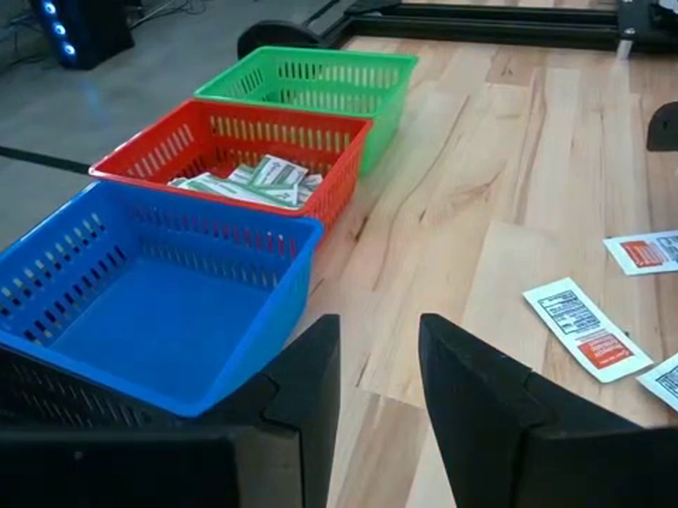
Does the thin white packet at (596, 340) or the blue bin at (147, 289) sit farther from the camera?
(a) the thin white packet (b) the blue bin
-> (b) the blue bin
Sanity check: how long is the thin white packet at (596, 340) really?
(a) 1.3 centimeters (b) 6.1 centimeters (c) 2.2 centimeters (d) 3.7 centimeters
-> (b) 6.1 centimeters
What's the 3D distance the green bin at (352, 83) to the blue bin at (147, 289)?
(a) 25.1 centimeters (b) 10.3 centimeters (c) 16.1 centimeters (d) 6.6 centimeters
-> (a) 25.1 centimeters
